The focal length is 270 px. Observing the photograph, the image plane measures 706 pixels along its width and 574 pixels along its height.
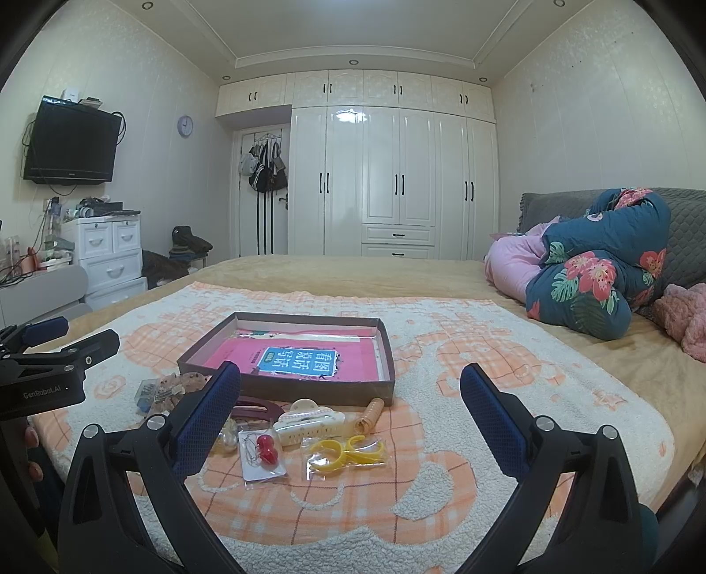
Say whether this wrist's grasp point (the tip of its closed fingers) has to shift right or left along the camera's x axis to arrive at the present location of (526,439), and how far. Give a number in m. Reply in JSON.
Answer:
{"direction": "right", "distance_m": 0.049}

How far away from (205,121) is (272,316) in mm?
3086

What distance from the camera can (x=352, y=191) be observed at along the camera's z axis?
2743 mm

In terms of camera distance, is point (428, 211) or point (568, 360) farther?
point (428, 211)

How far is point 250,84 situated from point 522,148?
123.37 inches

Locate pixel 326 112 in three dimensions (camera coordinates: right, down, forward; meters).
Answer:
(-0.268, -1.956, 2.521)

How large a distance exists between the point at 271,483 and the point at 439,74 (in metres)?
3.63

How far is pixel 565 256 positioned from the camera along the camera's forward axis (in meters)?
0.61

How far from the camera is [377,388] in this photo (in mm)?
314

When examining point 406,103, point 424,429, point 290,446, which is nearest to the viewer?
point 290,446

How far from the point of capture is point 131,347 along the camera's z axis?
391 millimetres

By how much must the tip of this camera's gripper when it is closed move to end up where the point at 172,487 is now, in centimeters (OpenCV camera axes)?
(-4.2, 0.9, -9.0)

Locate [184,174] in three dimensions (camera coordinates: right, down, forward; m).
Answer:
(-1.696, -1.178, 2.200)

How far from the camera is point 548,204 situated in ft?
5.08

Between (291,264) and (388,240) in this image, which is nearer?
(291,264)

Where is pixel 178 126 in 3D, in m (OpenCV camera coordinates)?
(-1.696, -1.605, 1.897)

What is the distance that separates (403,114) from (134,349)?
3.11 meters

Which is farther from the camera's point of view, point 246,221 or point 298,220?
point 246,221

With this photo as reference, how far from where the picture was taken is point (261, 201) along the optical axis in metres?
3.29

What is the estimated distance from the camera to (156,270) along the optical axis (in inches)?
59.38

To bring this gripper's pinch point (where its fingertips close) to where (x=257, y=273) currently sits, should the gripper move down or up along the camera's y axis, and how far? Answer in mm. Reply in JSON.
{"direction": "up", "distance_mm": 109}

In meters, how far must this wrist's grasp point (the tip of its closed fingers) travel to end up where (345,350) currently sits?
0.35

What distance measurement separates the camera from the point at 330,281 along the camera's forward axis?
1.03 metres

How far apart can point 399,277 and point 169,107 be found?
8.517ft

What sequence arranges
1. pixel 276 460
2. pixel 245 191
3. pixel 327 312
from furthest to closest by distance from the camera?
pixel 245 191 → pixel 327 312 → pixel 276 460

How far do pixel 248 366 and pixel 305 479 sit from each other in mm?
239

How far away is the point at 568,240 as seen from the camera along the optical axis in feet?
1.96
